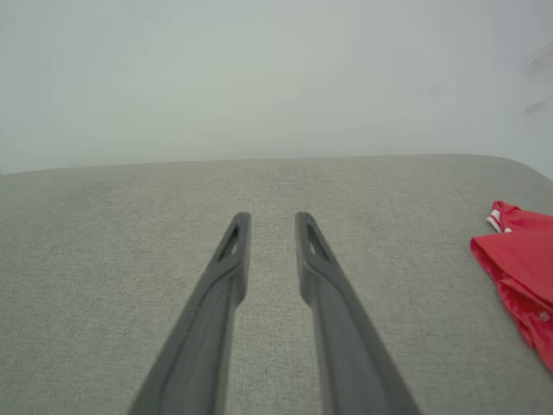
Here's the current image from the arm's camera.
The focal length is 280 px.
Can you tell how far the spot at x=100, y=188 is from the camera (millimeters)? 453
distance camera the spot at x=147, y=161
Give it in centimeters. 73.1
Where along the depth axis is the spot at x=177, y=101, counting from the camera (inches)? 24.9
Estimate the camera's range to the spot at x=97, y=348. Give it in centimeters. 22.7
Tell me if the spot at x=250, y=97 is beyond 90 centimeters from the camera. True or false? False
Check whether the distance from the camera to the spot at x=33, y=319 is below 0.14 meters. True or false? False
